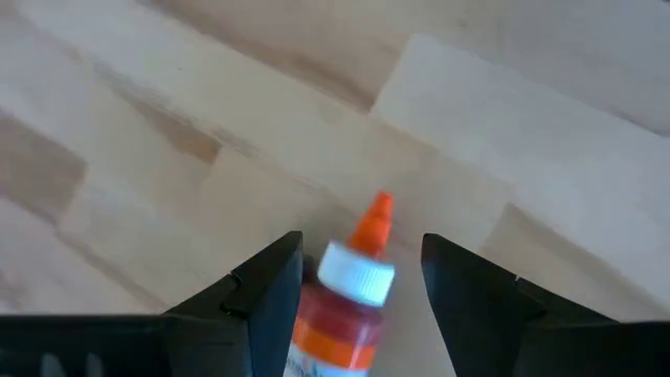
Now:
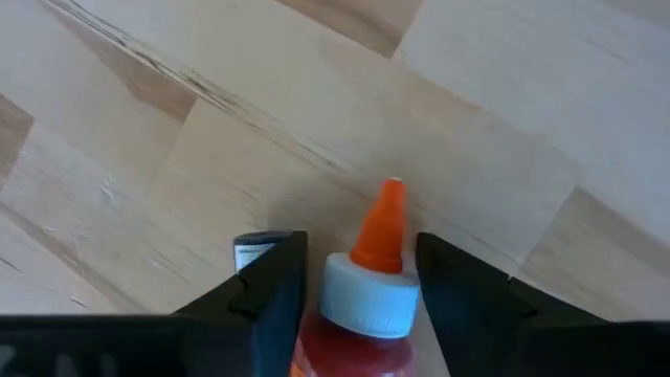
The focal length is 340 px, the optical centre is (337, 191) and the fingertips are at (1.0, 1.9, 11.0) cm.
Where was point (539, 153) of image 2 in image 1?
[479, 179]
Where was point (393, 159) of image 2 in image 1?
[373, 187]
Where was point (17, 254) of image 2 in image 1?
[73, 275]
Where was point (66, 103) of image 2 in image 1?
[115, 151]
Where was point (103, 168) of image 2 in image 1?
[146, 201]
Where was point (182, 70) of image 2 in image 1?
[210, 126]
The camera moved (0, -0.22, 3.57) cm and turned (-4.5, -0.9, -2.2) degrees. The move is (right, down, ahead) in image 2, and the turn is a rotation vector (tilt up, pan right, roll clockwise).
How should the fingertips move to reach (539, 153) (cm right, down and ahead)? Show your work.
Same point in image 1: (479, 179)
Lens distortion: small
Corrected for the turn = (479, 179) rotated by (4.5, 0.9, 2.2) degrees = (487, 158)
Shift in x = 487 - 539 = -52 px
Pixels from centre = 487 - 337 = 150 px
Depth = (focal length · move right - pixels from centre · move ahead) / shift = (340 · 0 - 150 · 3.57) / (-52) = (0 - 535.5) / (-52) = -535.5 / (-52) = 10.3 cm
Right of the camera = (x - centre x) · depth / focal length = (539 - 337) · 10.3 / 340 = 6.1 cm
Down from the camera = (y - centre y) · depth / focal length = (153 - 191) · 10.3 / 340 = -1.2 cm
From the fingertips = (right, down, depth) - fingertips = (6.1, -1.2, 10.3) - (1.0, 1.9, 11.0) = (5.1, -3.1, -0.7) cm
Is that point where the fingertips would close? no
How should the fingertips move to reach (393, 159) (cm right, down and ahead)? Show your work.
Same point in image 1: (373, 187)
Lens distortion: small
Corrected for the turn = (373, 187) rotated by (4.5, 0.9, 2.2) degrees = (379, 162)
Shift in x = 379 - 393 = -14 px
Pixels from centre = 379 - 337 = 42 px
Depth = (focal length · move right - pixels from centre · move ahead) / shift = (340 · 0 - 42 · 3.57) / (-14) = (0 - 149.94) / (-14) = -149.94 / (-14) = 10.7 cm
Right of the camera = (x - centre x) · depth / focal length = (393 - 337) · 10.7 / 340 = 1.8 cm
Down from the camera = (y - centre y) · depth / focal length = (159 - 191) · 10.7 / 340 = -1.0 cm
From the fingertips = (right, down, depth) - fingertips = (1.8, -1.0, 10.7) - (1.0, 1.9, 11.0) = (0.8, -2.9, -0.3) cm
Is that point where the fingertips would close? no
